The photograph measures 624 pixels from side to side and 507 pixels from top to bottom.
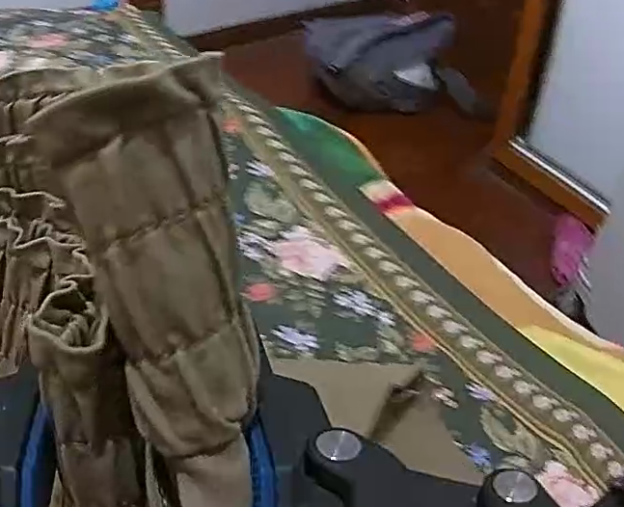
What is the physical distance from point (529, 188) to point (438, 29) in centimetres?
50.4

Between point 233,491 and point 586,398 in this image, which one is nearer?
point 233,491

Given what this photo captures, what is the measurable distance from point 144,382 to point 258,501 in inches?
0.89

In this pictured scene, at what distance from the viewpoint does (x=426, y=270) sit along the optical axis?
1.545 feet

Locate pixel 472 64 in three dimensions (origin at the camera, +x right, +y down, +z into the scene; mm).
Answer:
(657, -705, 2191)

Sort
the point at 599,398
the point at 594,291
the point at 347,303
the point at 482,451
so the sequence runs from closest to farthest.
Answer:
1. the point at 482,451
2. the point at 599,398
3. the point at 347,303
4. the point at 594,291

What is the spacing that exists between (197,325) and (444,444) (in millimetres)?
259

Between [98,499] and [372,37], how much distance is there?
5.321 ft

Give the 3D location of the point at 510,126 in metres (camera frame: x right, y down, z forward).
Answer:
(0.524, -0.303, 1.448)

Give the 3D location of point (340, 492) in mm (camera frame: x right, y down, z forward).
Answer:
(5, 31, 74)

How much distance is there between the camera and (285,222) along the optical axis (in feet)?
1.604

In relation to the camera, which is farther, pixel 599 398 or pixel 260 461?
pixel 599 398

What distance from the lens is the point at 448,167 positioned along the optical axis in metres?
1.527

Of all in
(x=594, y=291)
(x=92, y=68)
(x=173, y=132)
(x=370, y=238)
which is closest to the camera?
(x=173, y=132)

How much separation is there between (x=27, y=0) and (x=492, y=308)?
4.979 ft

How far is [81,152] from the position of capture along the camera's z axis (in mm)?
66

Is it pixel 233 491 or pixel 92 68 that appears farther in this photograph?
pixel 92 68

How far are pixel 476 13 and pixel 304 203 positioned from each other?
191.2 centimetres

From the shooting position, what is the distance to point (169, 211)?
7.2 cm

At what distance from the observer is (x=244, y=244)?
1.510 feet

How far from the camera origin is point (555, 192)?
141.2 centimetres

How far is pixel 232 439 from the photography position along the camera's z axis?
82mm

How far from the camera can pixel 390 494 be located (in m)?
0.071
